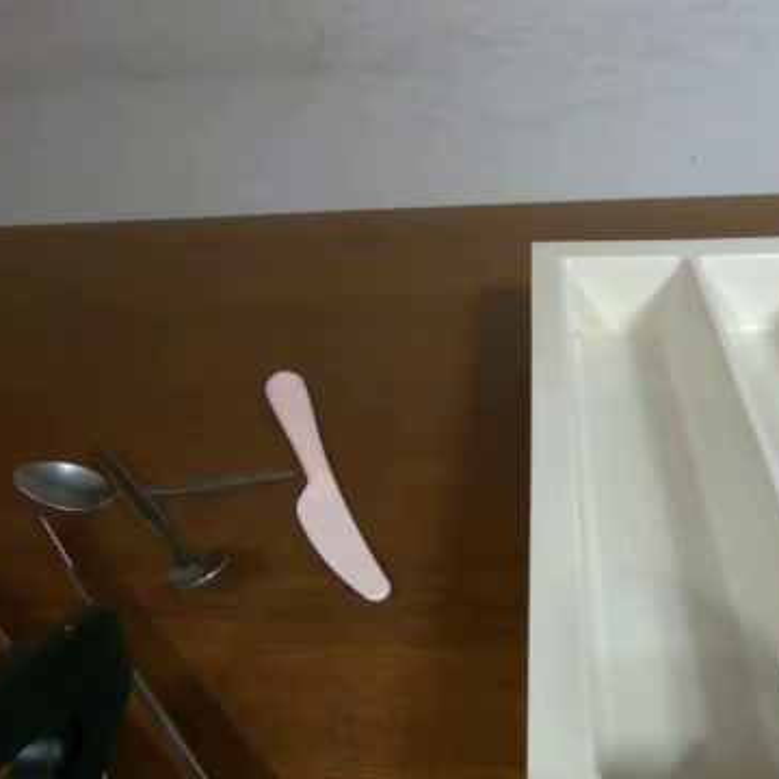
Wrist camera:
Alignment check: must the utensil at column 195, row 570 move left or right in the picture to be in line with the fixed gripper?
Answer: right
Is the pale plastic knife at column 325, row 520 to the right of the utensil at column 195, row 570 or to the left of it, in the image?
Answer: right
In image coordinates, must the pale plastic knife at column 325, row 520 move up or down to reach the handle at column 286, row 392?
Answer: up
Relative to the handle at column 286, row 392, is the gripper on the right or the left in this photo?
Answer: right
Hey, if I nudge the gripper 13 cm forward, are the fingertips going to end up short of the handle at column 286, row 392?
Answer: Yes
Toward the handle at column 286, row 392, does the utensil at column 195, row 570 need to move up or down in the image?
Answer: up
